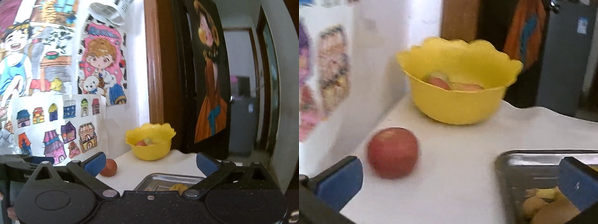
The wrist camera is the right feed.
> Grasp planning: width of the red apple near (392, 152)?
A) 6.7cm
B) 4.0cm
A
> Camera-to-white table near (458, 182) range?
A) 80.2cm
B) 38.6cm
B
> Estimate the distance between the camera and the red apple near (392, 152).
A) 36.1cm
B) 126.1cm
C) 67.4cm
D) 235.8cm
A
